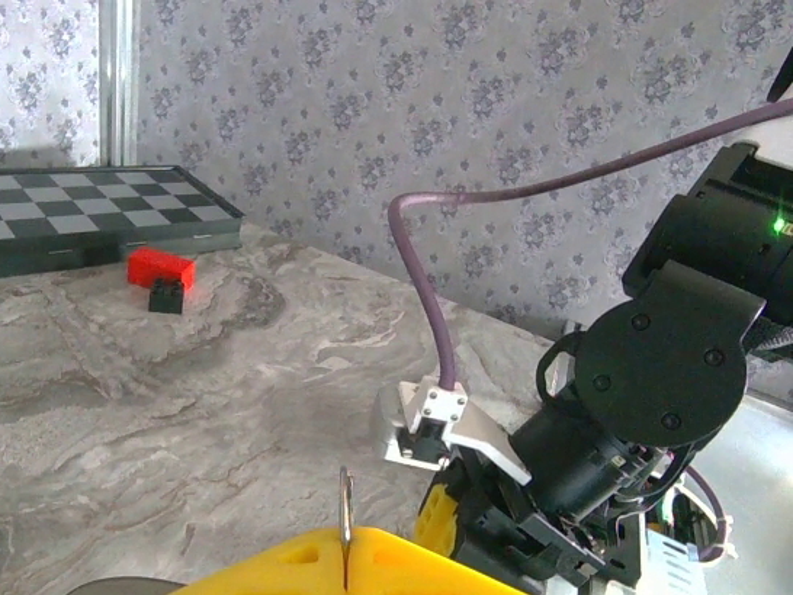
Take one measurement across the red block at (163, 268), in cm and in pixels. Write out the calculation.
Real span ~ 6.7 cm
Edge pixels: (128, 267), (193, 269)
Span in the image = sqrt((193 - 128)**2 + (269 - 267)**2) = 65 px
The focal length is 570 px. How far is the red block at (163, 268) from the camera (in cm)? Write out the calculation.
Distance = focal length * real span / span in the image = 570 * 6.7 / 65 = 58.8 cm
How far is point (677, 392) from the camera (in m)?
0.210
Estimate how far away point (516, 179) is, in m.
0.703
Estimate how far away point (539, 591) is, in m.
0.310
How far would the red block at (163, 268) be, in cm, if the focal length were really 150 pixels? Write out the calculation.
Distance = focal length * real span / span in the image = 150 * 6.7 / 65 = 15.5 cm
